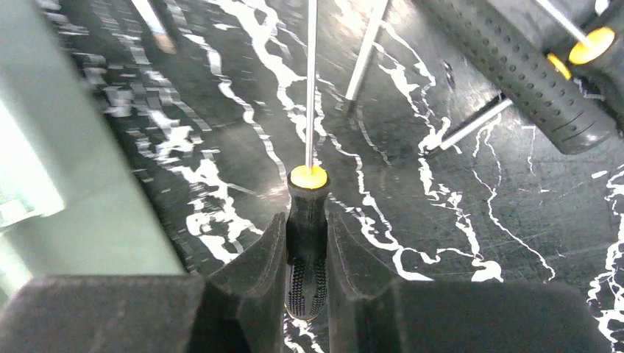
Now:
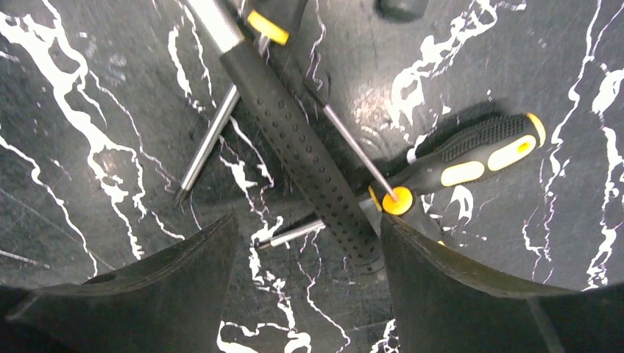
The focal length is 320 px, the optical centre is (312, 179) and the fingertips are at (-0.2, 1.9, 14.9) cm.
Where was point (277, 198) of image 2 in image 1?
[441, 97]
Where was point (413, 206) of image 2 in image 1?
[615, 42]
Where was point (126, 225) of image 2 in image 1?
[312, 150]
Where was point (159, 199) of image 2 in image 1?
[334, 120]
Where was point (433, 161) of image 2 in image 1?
out of view
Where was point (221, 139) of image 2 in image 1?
[378, 46]
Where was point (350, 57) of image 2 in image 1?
out of view
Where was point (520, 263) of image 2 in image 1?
out of view
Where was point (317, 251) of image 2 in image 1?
[493, 153]
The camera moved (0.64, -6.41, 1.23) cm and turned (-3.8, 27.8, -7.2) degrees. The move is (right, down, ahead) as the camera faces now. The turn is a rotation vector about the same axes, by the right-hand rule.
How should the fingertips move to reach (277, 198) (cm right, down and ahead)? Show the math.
In image 1: (441, 97)
Lens distortion: small
With the camera's turn undone = (441, 97) rotated by (3.8, -27.8, 7.2) degrees = (290, 87)
Shift in y = 87 − 198 = -111 px
Pixels from centre = 87 − 179 = -92 px
Depth = (focal length × move down − pixels from centre × move ahead) / shift = (320 × (-6.41) − (-92) × 1.23) / (-111) = (-2051.2 − (-113.16)) / (-111) = -1938.04 / (-111) = 17.5 cm
Right of the camera = (x − centre x) × depth / focal length = (277 − 312) × 17.5 / 320 = -1.9 cm
Down from the camera = (y − centre y) × depth / focal length = (198 − 179) × 17.5 / 320 = 1.0 cm
From the fingertips = (right, down, depth) − fingertips = (-1.9, 1.0, 17.5) − (-0.2, 1.9, 14.9) = (-1.7, -0.9, 2.6) cm
Is that point where the fingertips would close? no
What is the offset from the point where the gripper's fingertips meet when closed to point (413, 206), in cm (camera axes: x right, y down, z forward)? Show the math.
In image 1: (615, 42)
Lens distortion: small
With the camera's turn undone = (615, 42) rotated by (3.8, -27.8, 7.2) degrees = (416, 77)
Shift in y = 77 − 206 = -129 px
Pixels from centre = 77 − 179 = -102 px
Depth = (focal length × move down − pixels from centre × move ahead) / shift = (320 × (-6.41) − (-102) × 1.23) / (-129) = (-2051.2 − (-125.46)) / (-129) = -1925.74 / (-129) = 14.9 cm
Right of the camera = (x − centre x) × depth / focal length = (413 − 312) × 14.9 / 320 = 4.7 cm
Down from the camera = (y − centre y) × depth / focal length = (206 − 179) × 14.9 / 320 = 1.3 cm
From the fingertips = (right, down, depth) − fingertips = (4.7, 1.3, 14.9) − (-0.2, 1.9, 14.9) = (4.9, -0.6, 0.0) cm
Is that point where the fingertips would close? maybe
